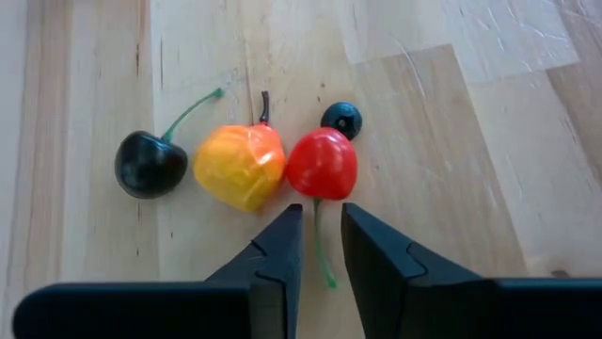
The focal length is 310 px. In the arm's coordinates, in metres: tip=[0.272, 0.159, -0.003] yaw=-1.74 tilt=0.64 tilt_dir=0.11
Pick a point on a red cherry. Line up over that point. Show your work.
Red cherry: at (323, 162)
Going straight down, the gripper lands at: (330, 223)
Offset right in the picture ≈ 0.001 m
Offset up in the picture ≈ 0.017 m
Picture right, in the arm's axes = (cos(yaw), sin(yaw)) = (cos(-1.74), sin(-1.74)) = (-0.168, -0.986)
Picture up, in the arm's axes = (-sin(yaw), cos(yaw)) = (0.986, -0.168)
Move = offset right · picture right + offset up · picture up = 0.001 · (-0.168, -0.986) + 0.017 · (0.986, -0.168) = (0.017, -0.004) m
New position = tip + move = (0.272, 0.159) + (0.017, -0.004) = (0.289, 0.155) m
Length of the move = √(0.017² + (-0.004)²) = 0.017 m
Already lined up (within 0.02 m)? 0.017 < 0.02, so yes
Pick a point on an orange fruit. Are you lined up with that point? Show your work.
Orange fruit: at (241, 167)
Going straight down, the gripper lands at: (330, 223)
Offset right in the picture ≈ -0.024 m
Offset up in the picture ≈ 0.015 m
Picture right, in the arm's axes = (cos(yaw), sin(yaw)) = (cos(-1.74), sin(-1.74)) = (-0.168, -0.986)
Picture up, in the arm's axes = (-sin(yaw), cos(yaw)) = (0.986, -0.168)
Move = offset right · picture right + offset up · picture up = -0.024 · (-0.168, -0.986) + 0.015 · (0.986, -0.168) = (0.019, 0.021) m
New position = tip + move = (0.272, 0.159) + (0.019, 0.021) = (0.291, 0.180) m
Length of the move = √(0.019² + 0.021²) = 0.028 m
Lined up (within 0.02 m)? 0.028 ≥ 0.02, so no
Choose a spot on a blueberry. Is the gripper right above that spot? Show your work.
Blueberry: at (342, 119)
Going straight down, the gripper lands at: (330, 223)
Offset right in the picture ≈ 0.007 m
Offset up in the picture ≈ 0.038 m
Picture right, in the arm's axes = (cos(yaw), sin(yaw)) = (cos(-1.74), sin(-1.74)) = (-0.168, -0.986)
Picture up, in the arm's axes = (-sin(yaw), cos(yaw)) = (0.986, -0.168)
Move = offset right · picture right + offset up · picture up = 0.007 · (-0.168, -0.986) + 0.038 · (0.986, -0.168) = (0.036, -0.013) m
New position = tip + move = (0.272, 0.159) + (0.036, -0.013) = (0.308, 0.146) m
Length of the move = √(0.036² + (-0.013)²) = 0.038 m
Lined up (within 0.02 m)? 0.038 ≥ 0.02, so no
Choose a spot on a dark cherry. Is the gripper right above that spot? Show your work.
Dark cherry: at (149, 165)
Going straight down, the gripper lands at: (330, 223)
Offset right in the picture ≈ -0.063 m
Offset up in the picture ≈ 0.020 m
Picture right, in the arm's axes = (cos(yaw), sin(yaw)) = (cos(-1.74), sin(-1.74)) = (-0.168, -0.986)
Picture up, in the arm's axes = (-sin(yaw), cos(yaw)) = (0.986, -0.168)
Move = offset right · picture right + offset up · picture up = -0.063 · (-0.168, -0.986) + 0.020 · (0.986, -0.168) = (0.030, 0.059) m
New position = tip + move = (0.272, 0.159) + (0.030, 0.059) = (0.302, 0.218) m
Length of the move = √(0.030² + 0.059²) = 0.066 m
Lined up (within 0.02 m)? 0.066 ≥ 0.02, so no
